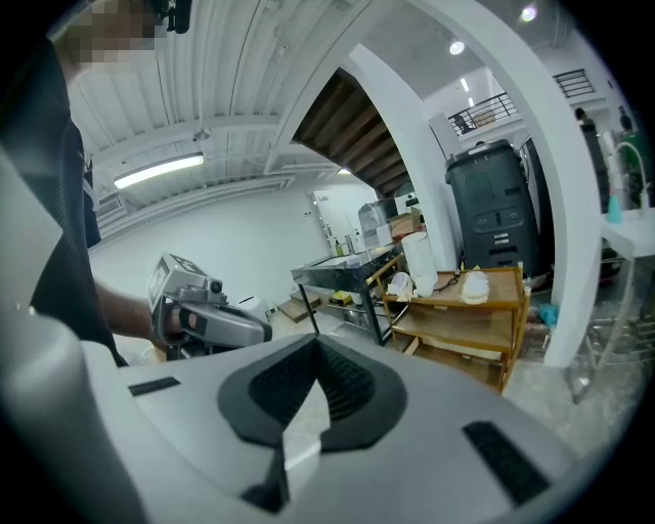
greater camera distance (the spot at pixel [351, 176], the spot at pixel [366, 154]): The spot at pixel [351, 176]
the spot at pixel [366, 154] distance from the spot at pixel [351, 176]: 7.2 feet
the spot at pixel [262, 298] to the spot at pixel [193, 184] dist: 8.5 feet
the spot at pixel [245, 168] depth from viewpoint: 8.5 feet
farther object (the spot at pixel [262, 298] | the spot at pixel [274, 357]): The spot at pixel [262, 298]
range offset the spot at pixel [193, 184] behind the spot at pixel [386, 337]: 4.4 feet
